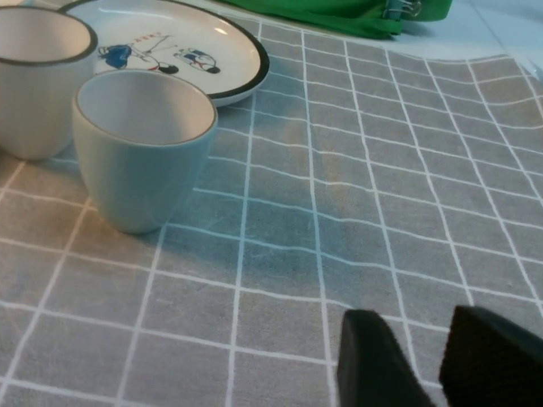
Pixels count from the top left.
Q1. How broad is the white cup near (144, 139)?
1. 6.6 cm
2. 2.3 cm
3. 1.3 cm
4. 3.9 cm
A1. 1

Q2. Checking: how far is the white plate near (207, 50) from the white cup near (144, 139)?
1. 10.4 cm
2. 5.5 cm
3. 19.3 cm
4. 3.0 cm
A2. 3

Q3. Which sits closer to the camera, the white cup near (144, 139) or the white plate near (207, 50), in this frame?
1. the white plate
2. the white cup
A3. 2

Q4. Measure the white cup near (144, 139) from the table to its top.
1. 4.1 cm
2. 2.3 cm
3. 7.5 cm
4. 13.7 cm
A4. 3

